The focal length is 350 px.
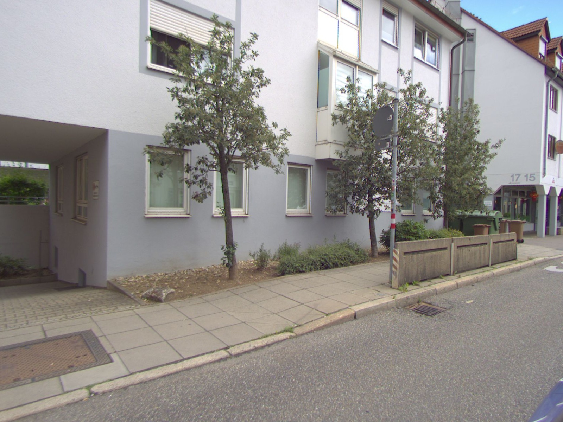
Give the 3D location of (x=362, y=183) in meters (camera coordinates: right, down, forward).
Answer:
(2.14, -0.71, 9.18)

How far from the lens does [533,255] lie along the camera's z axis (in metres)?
10.4

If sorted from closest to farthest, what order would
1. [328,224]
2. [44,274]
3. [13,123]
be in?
[13,123] < [328,224] < [44,274]

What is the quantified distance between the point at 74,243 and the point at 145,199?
3988 mm

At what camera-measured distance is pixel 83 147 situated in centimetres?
855

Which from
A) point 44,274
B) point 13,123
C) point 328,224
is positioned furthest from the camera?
point 44,274

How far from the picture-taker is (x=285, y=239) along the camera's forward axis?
9.30m

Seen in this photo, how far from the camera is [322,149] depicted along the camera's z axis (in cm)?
968

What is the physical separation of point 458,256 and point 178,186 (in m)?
6.35

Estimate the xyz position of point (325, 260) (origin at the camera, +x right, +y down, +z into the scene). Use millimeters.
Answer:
(949, 1013, 7416)

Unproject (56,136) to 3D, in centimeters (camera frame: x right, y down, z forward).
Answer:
(-486, -155, 768)

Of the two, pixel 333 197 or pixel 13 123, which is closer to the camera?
pixel 13 123

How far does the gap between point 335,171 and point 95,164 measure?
21.6 feet

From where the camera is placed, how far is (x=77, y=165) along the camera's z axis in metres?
9.70

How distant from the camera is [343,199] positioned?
10757mm

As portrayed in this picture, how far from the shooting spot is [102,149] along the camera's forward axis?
6.98m

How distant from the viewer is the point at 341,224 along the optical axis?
418 inches

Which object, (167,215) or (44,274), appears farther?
(44,274)

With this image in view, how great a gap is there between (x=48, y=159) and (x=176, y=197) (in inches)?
305

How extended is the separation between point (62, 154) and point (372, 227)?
33.4 ft

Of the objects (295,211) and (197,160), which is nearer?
(197,160)

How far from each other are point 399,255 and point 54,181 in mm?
12639

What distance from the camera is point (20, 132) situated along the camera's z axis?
23.7 ft
